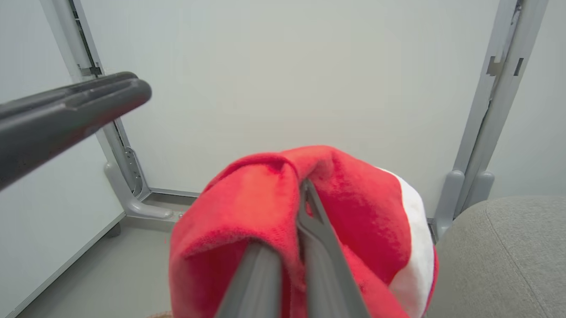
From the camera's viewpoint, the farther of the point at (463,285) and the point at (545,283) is the point at (463,285).
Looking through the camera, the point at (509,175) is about 60.3 centimeters away.
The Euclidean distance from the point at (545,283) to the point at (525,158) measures 45.1 centimeters.
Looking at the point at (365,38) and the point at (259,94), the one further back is the point at (259,94).
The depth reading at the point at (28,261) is 54.1 centimeters.
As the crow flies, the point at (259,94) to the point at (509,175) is 63.6 centimeters.
